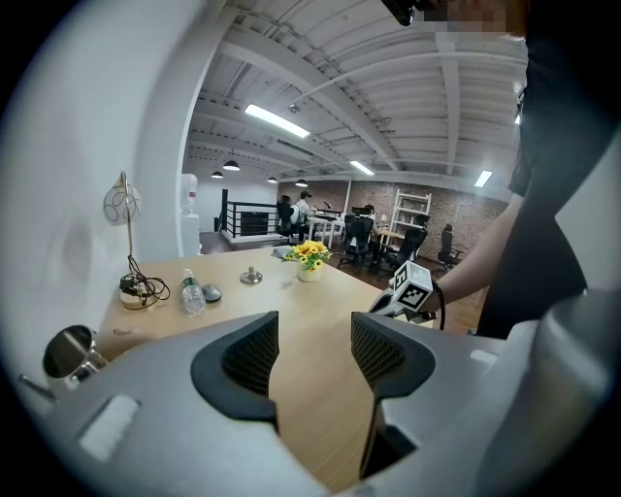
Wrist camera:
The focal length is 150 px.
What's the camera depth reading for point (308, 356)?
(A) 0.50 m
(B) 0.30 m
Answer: (B) 0.30 m
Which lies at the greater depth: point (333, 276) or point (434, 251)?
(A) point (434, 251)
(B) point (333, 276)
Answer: (A) point (434, 251)
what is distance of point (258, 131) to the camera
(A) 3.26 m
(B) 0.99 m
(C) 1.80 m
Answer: (A) 3.26 m
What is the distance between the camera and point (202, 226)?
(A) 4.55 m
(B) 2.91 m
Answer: (A) 4.55 m
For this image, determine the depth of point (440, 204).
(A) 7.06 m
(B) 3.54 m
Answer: (B) 3.54 m
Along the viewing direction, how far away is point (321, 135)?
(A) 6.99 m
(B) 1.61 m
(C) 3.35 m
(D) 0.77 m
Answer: (C) 3.35 m
